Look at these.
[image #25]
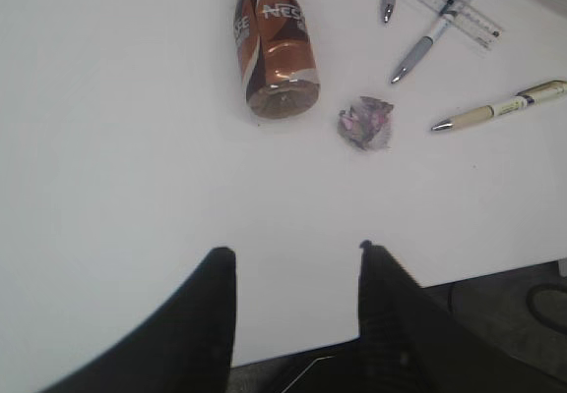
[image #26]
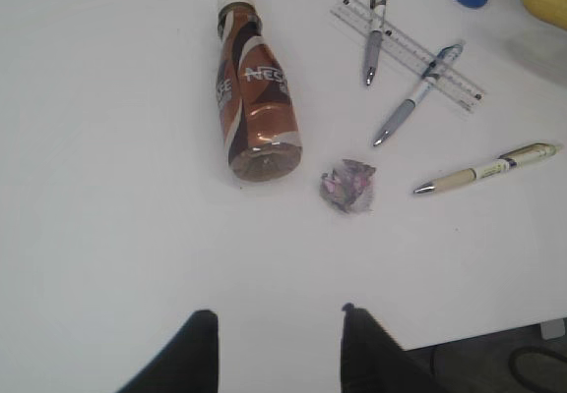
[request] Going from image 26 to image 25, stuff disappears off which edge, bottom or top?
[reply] Top
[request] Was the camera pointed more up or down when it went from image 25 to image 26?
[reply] Up
